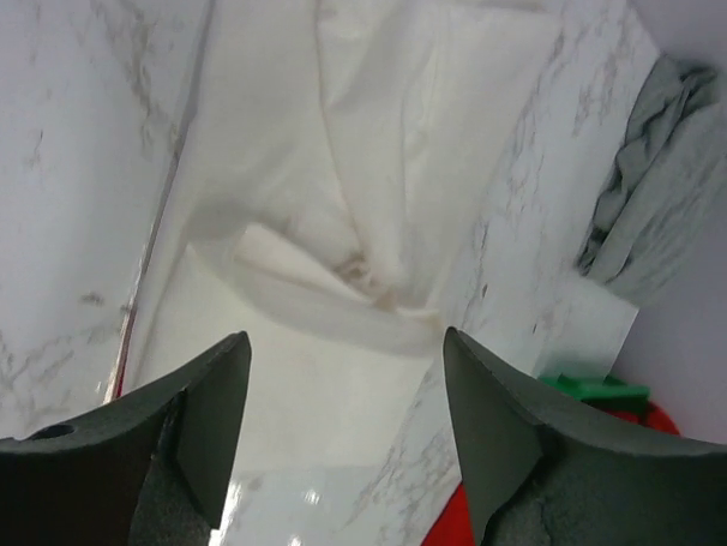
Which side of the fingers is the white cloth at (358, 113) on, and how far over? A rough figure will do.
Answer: right 8 millimeters
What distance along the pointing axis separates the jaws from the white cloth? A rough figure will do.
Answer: around 220 millimeters
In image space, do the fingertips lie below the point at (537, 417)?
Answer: no
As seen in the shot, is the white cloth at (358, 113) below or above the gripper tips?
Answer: above
